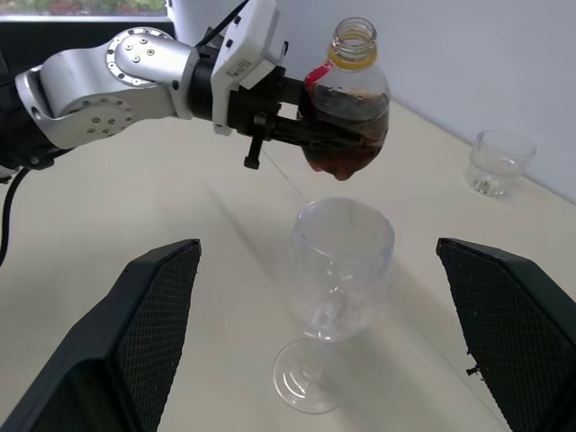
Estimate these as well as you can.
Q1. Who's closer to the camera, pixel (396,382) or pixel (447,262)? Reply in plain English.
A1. The nearer to the camera, of pixel (396,382) and pixel (447,262), is pixel (447,262).

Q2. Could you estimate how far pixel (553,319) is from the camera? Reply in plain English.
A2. Looking through the camera, pixel (553,319) is about 6.2 cm away.

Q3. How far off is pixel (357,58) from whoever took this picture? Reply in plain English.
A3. Looking through the camera, pixel (357,58) is about 23.4 cm away.

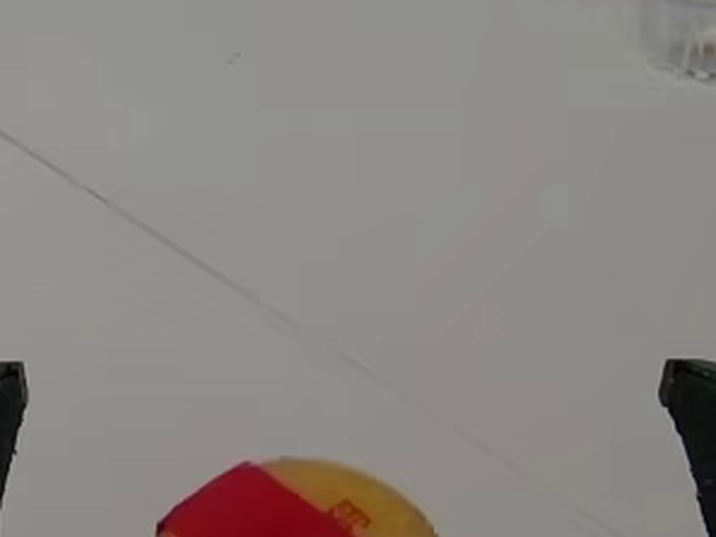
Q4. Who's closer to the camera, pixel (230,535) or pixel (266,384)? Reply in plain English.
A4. The nearer to the camera, of pixel (230,535) and pixel (266,384), is pixel (230,535).

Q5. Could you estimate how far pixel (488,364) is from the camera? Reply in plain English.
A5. Looking through the camera, pixel (488,364) is about 34.5 cm away.

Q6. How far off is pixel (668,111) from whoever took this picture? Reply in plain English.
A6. Looking through the camera, pixel (668,111) is about 48.6 cm away.

